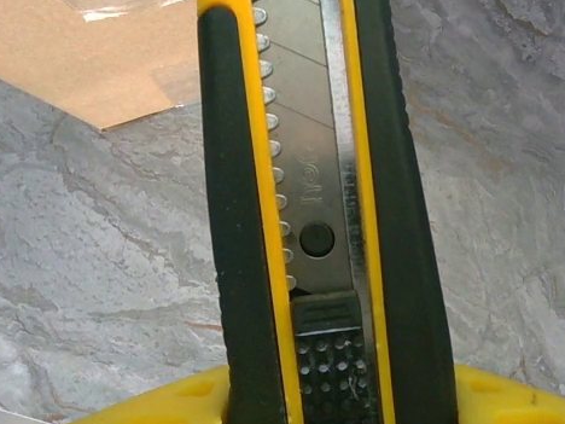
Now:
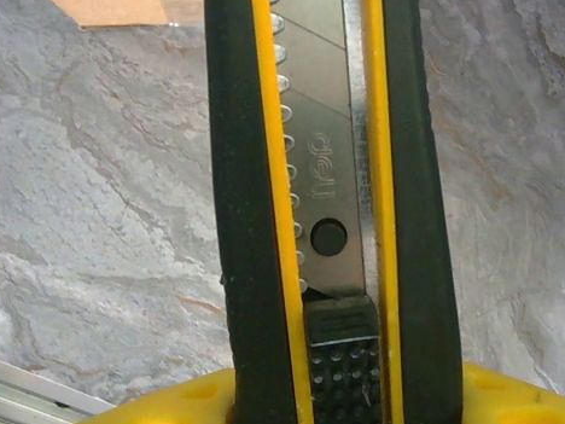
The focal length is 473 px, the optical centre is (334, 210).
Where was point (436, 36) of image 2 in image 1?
[396, 27]
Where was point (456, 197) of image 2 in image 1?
[453, 176]
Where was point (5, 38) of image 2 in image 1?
[1, 104]
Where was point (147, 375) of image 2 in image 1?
hidden
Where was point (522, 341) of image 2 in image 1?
[562, 317]
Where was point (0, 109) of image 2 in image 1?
[1, 167]
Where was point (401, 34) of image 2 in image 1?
moved
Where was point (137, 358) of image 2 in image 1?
hidden
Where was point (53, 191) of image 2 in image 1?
[56, 236]
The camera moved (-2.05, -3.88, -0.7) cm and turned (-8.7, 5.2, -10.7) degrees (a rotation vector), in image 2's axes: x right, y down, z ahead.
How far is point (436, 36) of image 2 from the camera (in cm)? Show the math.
In image 1: (396, 27)
Lens distortion: small
With the camera's turn undone = (396, 27) rotated by (8.7, -5.2, 10.7) degrees = (398, -46)
Parallax in y = -46 − 36 = -82 px
Pixels from centre = -46 − 210 = -256 px
Depth = (focal length × move down − pixels from centre × move ahead) / parallax = (473 × (-3.88) − (-256) × (-0.7)) / (-82) = (-1835.24 − 179.2) / (-82) = -2014.44 / (-82) = 24.6 cm
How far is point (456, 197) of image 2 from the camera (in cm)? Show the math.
In image 1: (453, 176)
Lens distortion: small
With the camera's turn undone = (453, 176) rotated by (8.7, -5.2, 10.7) degrees = (421, 123)
Parallax in y = 123 − 197 = -74 px
Pixels from centre = 123 − 210 = -87 px
Depth = (focal length × move down − pixels from centre × move ahead) / parallax = (473 × (-3.88) − (-87) × (-0.7)) / (-74) = (-1835.24 − 60.9) / (-74) = -1896.14 / (-74) = 25.6 cm
